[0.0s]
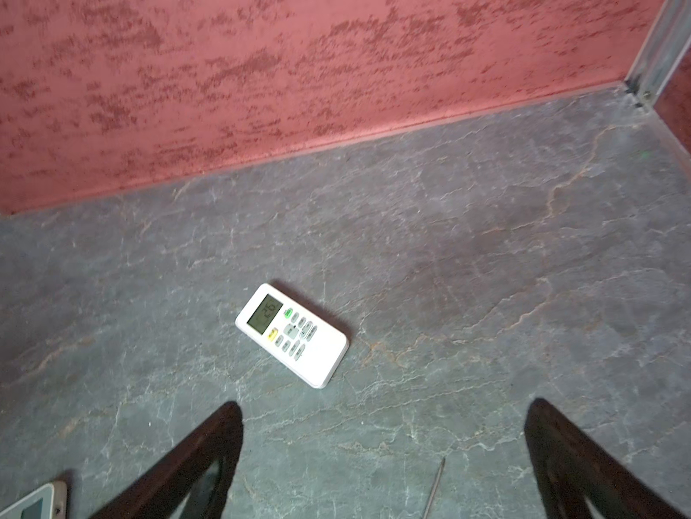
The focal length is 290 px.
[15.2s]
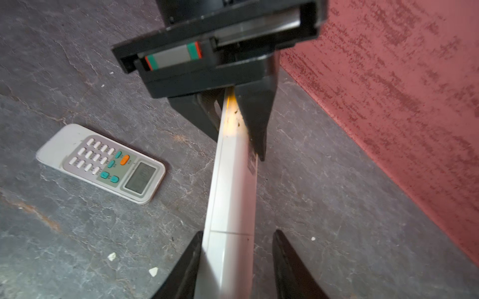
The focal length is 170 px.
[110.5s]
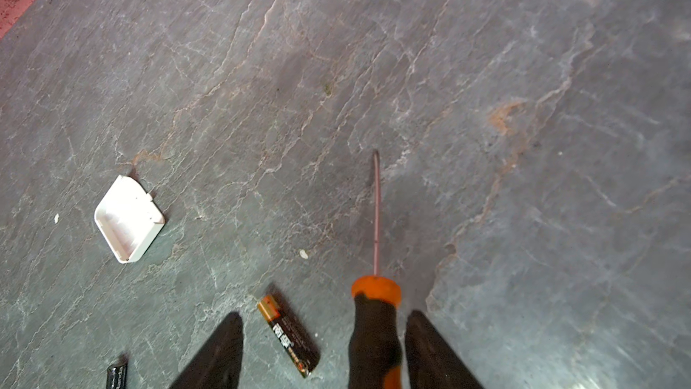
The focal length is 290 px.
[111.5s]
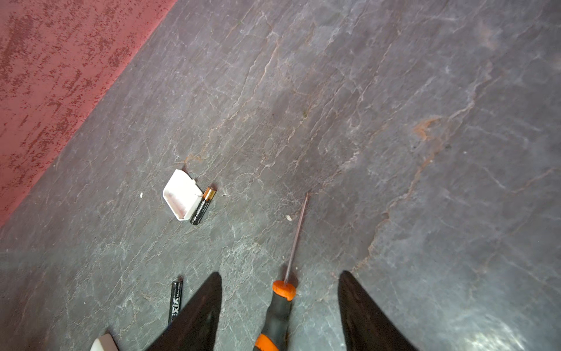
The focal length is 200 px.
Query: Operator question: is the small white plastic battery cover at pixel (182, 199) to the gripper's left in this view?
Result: Yes
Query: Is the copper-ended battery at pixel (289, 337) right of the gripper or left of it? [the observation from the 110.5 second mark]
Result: Left
